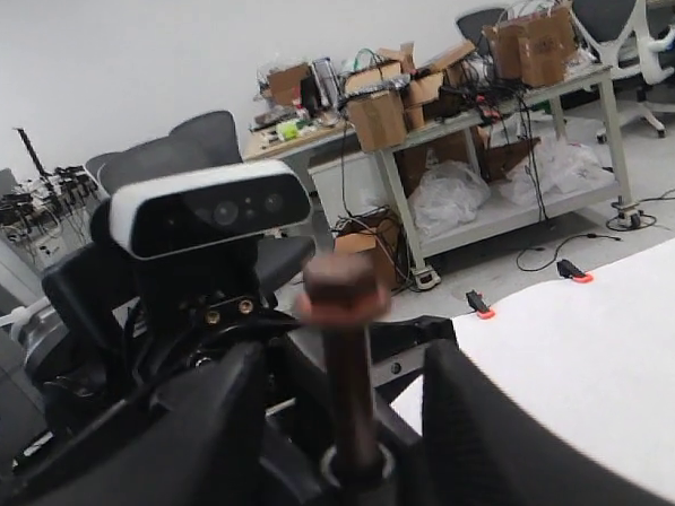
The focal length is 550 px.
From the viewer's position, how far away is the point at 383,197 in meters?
2.748

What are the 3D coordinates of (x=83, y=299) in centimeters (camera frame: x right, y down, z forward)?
(-9.5, 1.7, 21.0)

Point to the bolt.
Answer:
(347, 348)

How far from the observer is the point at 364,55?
2.781 metres

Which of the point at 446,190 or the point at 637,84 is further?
the point at 637,84

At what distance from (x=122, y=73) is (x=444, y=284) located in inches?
97.05

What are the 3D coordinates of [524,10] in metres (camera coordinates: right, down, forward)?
(0.764, -0.994, 2.237)

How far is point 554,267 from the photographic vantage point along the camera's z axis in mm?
2083

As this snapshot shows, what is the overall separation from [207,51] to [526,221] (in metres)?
2.263

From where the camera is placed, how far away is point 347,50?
348.1 centimetres

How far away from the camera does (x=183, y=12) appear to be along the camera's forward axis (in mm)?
3346

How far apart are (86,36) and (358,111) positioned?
2199 millimetres

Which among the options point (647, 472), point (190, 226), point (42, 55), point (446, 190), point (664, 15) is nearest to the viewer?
point (190, 226)

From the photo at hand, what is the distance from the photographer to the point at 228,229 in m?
0.180

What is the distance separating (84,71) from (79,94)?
0.144m

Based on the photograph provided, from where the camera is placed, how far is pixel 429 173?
255.3cm

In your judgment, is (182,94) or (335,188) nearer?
(335,188)

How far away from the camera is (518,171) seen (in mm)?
2423
